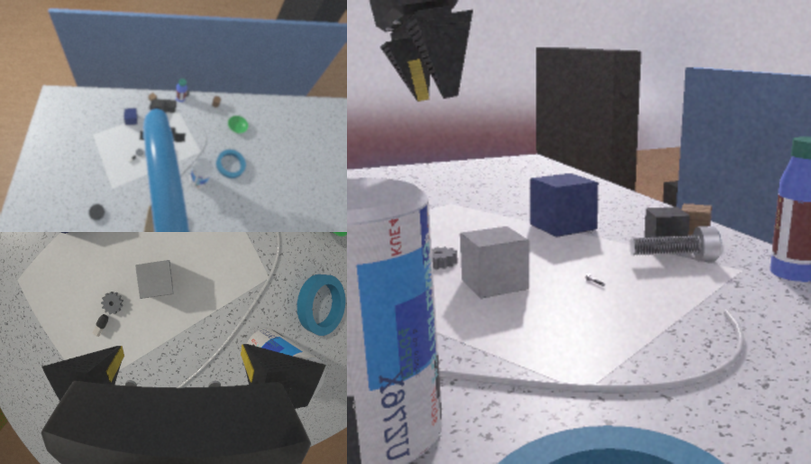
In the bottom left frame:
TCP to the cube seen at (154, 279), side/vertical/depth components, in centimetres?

3.7 left; 2.6 up; 10.8 forward

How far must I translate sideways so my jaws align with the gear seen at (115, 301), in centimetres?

9.8 left

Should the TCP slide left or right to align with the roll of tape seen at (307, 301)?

right

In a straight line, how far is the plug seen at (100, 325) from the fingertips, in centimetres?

17.2

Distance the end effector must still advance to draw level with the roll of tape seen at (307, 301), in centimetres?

14.5

